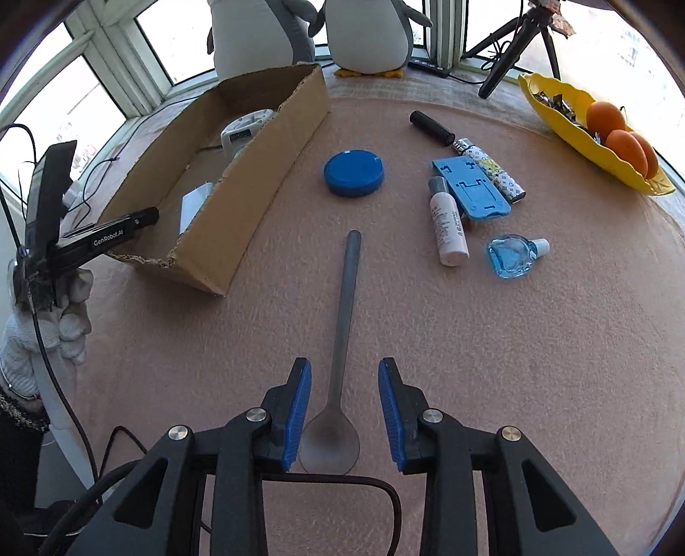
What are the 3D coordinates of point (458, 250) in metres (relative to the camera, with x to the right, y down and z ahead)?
(0.072, -0.030, 0.156)

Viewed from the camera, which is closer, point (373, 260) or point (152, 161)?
point (373, 260)

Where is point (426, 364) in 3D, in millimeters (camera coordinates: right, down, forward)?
(51, 41, 154)

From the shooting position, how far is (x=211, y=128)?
273 mm

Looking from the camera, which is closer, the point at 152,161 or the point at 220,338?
the point at 220,338

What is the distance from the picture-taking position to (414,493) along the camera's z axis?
4.94 inches

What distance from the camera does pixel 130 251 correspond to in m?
0.221

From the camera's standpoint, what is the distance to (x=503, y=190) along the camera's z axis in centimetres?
18.0

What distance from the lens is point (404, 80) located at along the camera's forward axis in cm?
28.0

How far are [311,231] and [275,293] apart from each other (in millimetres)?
55

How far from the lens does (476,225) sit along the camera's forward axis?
0.181 metres

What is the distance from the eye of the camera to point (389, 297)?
172 mm

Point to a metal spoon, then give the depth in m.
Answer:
(343,342), 0.164 m

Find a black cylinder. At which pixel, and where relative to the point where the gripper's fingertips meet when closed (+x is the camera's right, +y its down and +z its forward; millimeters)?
(433,128), offset (86, -202, 81)

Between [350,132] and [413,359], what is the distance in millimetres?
228

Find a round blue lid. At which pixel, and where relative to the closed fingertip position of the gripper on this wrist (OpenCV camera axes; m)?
(354,172), offset (0.008, -0.138, 0.069)

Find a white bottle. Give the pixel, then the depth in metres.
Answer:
(448, 223), 0.164 metres

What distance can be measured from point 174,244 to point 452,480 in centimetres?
27.0

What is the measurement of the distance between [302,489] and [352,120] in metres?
0.339

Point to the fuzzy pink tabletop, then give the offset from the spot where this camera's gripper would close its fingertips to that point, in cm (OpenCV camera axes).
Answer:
(535, 342), offset (13.0, -0.6, 1.6)

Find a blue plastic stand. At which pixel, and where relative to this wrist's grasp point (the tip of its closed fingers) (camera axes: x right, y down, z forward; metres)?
(473, 188), offset (0.099, -0.121, 0.046)

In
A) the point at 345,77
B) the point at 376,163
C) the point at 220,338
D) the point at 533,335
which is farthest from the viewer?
the point at 345,77

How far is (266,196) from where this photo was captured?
0.201 meters
